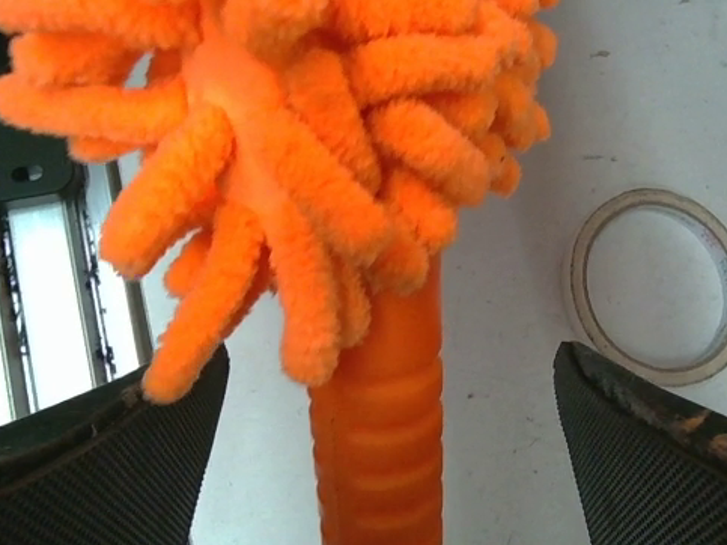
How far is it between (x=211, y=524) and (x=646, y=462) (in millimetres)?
189

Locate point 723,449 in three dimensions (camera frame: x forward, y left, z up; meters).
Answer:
(0.078, -0.049, -0.024)

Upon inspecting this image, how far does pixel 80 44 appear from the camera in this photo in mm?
74

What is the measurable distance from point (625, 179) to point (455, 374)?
0.13 m

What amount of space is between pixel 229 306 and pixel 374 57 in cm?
3.5

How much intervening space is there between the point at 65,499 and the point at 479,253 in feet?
0.70

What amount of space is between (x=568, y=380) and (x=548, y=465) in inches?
5.26

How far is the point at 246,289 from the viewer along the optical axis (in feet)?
0.25

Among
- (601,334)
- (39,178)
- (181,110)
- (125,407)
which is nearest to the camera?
(181,110)

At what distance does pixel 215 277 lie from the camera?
75mm

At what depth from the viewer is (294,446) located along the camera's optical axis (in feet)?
0.80

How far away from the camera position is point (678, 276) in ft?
0.91

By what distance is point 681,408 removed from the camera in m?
0.10

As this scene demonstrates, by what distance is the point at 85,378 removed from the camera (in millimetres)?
240

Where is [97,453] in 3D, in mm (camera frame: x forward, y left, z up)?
(88, 38, -26)

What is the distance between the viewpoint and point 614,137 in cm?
28.7

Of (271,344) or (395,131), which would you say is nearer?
(395,131)

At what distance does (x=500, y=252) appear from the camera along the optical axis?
269mm

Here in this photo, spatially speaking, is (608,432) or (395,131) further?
(608,432)

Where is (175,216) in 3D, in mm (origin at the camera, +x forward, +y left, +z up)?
(72, 22, 7)

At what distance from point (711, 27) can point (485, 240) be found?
6.99 inches

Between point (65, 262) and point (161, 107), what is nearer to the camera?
point (161, 107)

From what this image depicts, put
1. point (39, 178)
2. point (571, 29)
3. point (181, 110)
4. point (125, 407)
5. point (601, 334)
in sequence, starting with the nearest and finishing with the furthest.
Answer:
point (181, 110) → point (125, 407) → point (39, 178) → point (601, 334) → point (571, 29)
